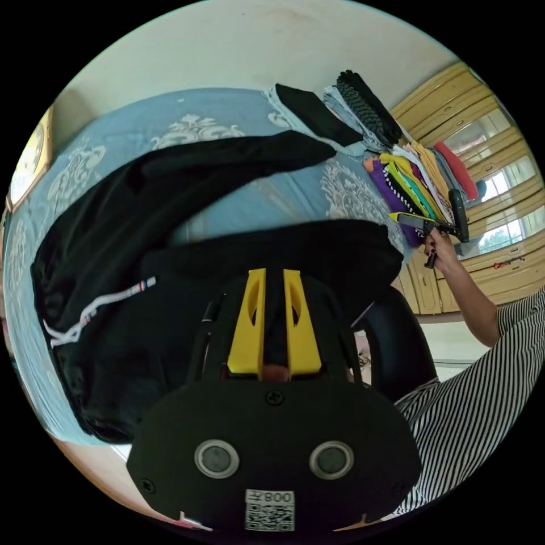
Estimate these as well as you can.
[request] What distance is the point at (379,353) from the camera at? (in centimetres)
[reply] 43.1 centimetres
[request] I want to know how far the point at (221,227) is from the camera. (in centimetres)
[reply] 30.3 centimetres
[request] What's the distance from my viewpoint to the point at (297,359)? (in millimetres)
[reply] 66 millimetres
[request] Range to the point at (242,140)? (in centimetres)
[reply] 35.2 centimetres
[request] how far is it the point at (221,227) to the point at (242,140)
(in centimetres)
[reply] 29.5 centimetres
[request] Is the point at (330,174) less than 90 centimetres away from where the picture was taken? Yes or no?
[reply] yes
